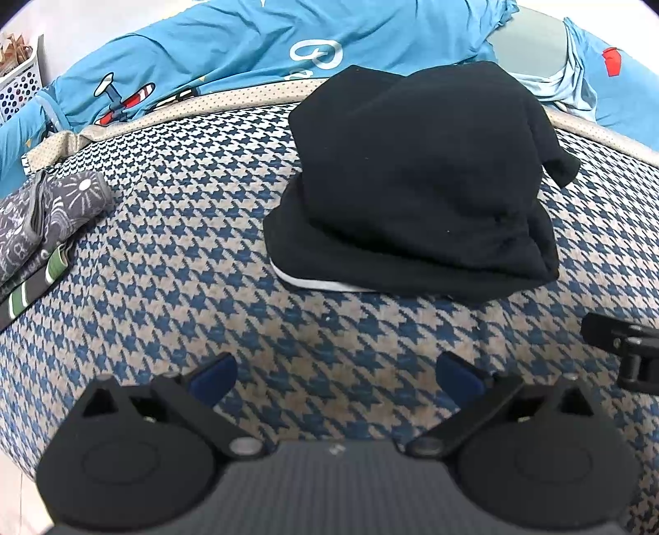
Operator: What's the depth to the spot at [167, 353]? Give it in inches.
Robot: Its depth is about 7.5in.
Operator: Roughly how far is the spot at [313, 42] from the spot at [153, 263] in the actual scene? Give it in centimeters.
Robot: My estimate is 35.5cm.
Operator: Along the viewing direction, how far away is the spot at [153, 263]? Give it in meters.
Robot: It's 0.237m away.
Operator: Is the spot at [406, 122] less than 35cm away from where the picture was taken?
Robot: Yes.
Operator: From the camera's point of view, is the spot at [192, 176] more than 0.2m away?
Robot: Yes.
